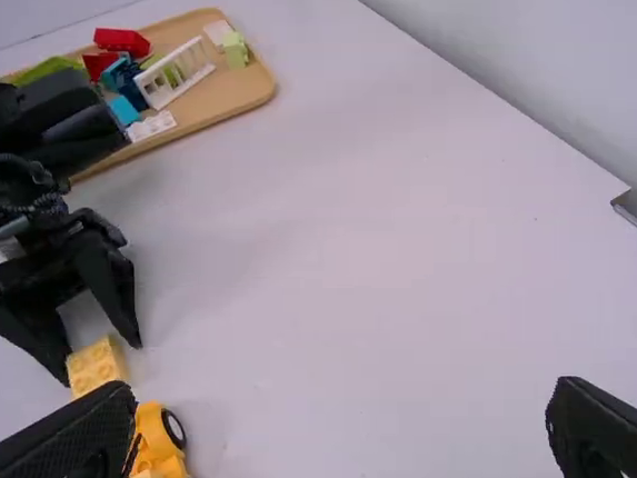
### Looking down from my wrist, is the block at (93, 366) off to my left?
yes

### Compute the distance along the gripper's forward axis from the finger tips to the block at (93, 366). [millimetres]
162

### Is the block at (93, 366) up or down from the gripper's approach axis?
down

